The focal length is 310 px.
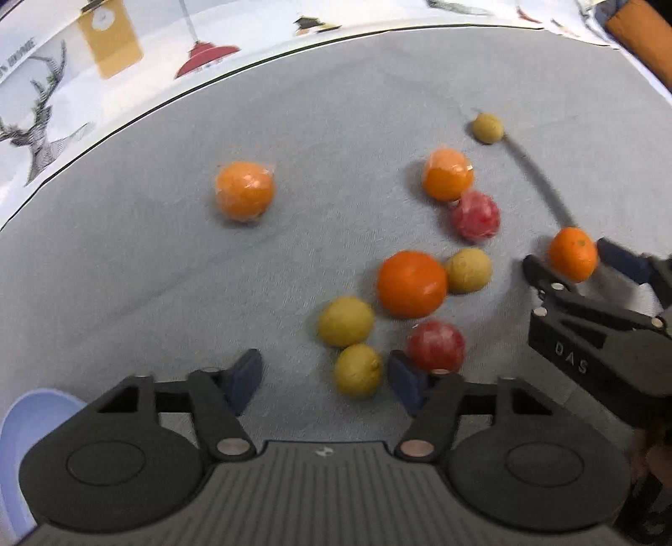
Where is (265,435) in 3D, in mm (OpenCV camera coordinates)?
(-33, 81, 145)

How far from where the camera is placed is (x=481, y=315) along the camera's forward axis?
16.3 centimetres

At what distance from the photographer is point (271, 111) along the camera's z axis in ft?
0.762

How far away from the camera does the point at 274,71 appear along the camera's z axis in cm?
25.8

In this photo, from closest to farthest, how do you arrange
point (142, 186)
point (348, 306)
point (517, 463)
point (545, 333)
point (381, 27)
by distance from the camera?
point (517, 463) < point (545, 333) < point (348, 306) < point (142, 186) < point (381, 27)

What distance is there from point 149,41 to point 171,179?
24.3 cm

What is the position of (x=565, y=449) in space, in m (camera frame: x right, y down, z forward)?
(0.053, 0.038, 0.047)

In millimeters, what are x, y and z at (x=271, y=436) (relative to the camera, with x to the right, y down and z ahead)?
(-29, 80, 145)

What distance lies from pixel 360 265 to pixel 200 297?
0.315ft

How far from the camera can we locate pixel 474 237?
6.78 inches

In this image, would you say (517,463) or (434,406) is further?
(434,406)

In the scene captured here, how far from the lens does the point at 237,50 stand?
281mm

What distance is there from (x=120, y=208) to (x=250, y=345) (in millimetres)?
161

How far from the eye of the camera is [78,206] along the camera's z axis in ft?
0.692

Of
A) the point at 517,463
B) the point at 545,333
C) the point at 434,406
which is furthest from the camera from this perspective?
the point at 545,333

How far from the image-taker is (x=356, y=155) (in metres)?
0.210

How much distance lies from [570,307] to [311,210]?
159 mm

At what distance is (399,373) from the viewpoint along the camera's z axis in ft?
0.401

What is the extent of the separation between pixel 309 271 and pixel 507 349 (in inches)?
4.90

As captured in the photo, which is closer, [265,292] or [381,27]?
[265,292]

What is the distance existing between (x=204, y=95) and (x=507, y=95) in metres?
0.304

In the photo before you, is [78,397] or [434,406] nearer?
[434,406]

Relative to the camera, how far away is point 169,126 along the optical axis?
23.7 cm
